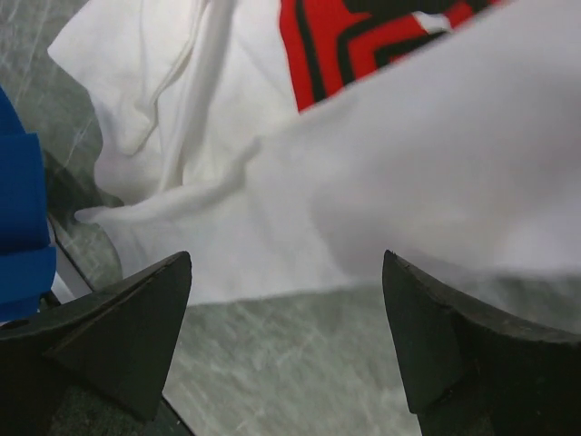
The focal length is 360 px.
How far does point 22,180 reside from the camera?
0.234 metres

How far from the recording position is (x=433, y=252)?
0.582 ft

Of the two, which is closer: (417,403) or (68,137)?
(417,403)

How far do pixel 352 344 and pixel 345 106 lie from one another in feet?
0.453

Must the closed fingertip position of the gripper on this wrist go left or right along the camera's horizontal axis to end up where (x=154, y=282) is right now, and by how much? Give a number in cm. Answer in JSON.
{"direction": "left", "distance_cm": 4.0}

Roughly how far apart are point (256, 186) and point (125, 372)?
5.93 inches

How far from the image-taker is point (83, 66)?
299 millimetres

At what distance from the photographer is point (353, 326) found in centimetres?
21.2

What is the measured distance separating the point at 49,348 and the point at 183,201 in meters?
0.209

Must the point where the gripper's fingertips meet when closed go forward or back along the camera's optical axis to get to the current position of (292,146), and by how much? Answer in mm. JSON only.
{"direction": "forward", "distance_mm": 60}

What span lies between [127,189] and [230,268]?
11.7 centimetres

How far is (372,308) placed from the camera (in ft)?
0.665

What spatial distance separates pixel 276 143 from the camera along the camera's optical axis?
0.215 m

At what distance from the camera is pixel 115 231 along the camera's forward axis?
12.63 inches

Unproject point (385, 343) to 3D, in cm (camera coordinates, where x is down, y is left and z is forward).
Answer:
(7.3, -5.0, 20.3)

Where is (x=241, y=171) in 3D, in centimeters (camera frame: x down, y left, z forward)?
(-3.0, 3.7, 23.4)

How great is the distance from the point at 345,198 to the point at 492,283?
0.272 ft

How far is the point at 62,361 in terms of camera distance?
0.068m

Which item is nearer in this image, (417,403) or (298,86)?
(417,403)

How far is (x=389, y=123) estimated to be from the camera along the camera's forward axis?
176 millimetres

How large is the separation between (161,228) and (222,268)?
0.222 ft

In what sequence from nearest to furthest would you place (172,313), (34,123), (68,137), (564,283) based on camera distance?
(172,313) < (564,283) < (68,137) < (34,123)

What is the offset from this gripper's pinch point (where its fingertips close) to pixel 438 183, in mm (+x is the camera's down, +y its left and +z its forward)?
(-34, -72, 20)

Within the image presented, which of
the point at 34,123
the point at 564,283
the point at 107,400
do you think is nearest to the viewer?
the point at 107,400

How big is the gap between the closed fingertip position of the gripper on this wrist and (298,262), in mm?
76

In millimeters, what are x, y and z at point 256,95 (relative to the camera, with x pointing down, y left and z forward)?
(-73, 25, 215)

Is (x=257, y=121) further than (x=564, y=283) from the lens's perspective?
Yes
